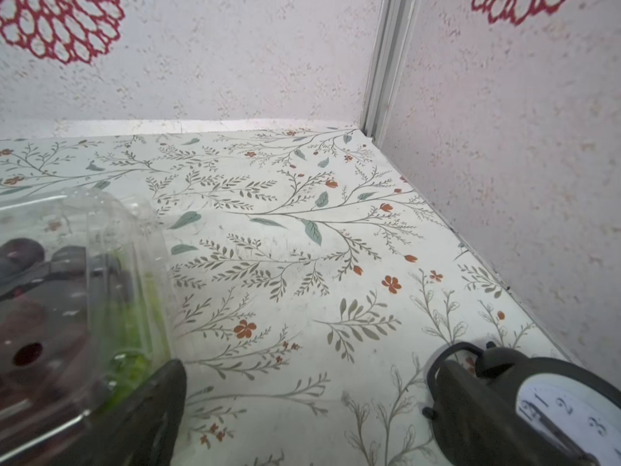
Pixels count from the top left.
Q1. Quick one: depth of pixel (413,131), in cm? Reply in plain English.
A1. The z-distance from the camera to pixel (413,131) is 40.4 centimeters.

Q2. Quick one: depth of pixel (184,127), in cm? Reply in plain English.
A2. The z-distance from the camera to pixel (184,127) is 42.6 centimeters.

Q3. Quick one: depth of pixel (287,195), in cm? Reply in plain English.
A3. The z-distance from the camera to pixel (287,195) is 31.8 centimeters.

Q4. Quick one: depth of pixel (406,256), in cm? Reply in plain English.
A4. The z-distance from the camera to pixel (406,256) is 26.3 centimeters.

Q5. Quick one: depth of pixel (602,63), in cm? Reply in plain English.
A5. The z-distance from the camera to pixel (602,63) is 19.4 centimeters.

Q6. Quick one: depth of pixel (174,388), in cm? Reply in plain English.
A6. The z-distance from the camera to pixel (174,388) is 9.0 centimeters.

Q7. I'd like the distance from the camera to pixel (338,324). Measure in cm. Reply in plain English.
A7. Pixel (338,324) appears at a camera distance of 20.3 centimeters.

